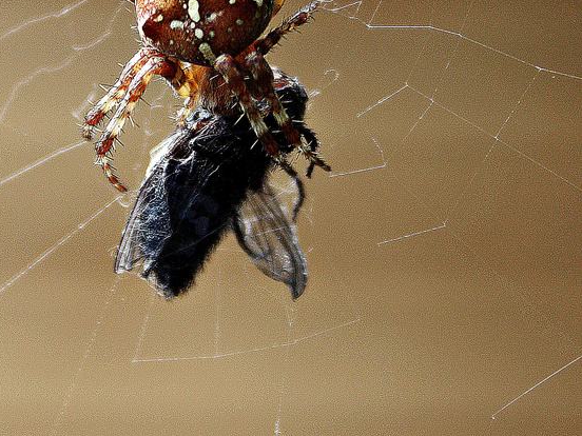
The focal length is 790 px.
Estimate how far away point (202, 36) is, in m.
0.052
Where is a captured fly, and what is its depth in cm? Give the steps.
Location: (217, 200)
Opposite edges: (144, 275), (306, 93)
Size in pixels = sqrt((306 - 144)**2 + (275 - 93)**2) = 244 px
Actual size ~ 1.6 cm
Distance = focal length * actual size / size in pixels = 790 * 1.6 / 244 = 5.2 cm
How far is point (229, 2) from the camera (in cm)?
5.1
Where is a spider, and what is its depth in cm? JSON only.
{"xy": [206, 15], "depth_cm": 5.1}
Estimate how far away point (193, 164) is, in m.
0.051
